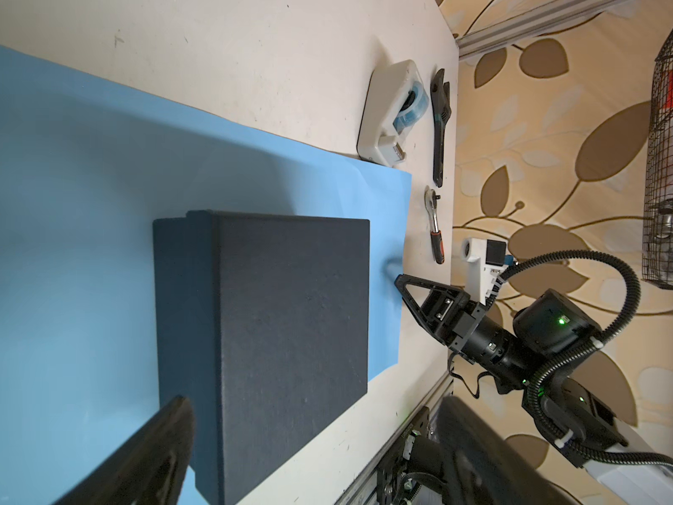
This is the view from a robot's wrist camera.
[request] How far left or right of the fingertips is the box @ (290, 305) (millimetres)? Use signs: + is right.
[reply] -14
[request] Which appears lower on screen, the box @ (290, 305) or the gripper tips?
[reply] the gripper tips
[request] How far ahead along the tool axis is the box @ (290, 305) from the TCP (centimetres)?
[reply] 6.6
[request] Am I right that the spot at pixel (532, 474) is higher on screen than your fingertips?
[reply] no
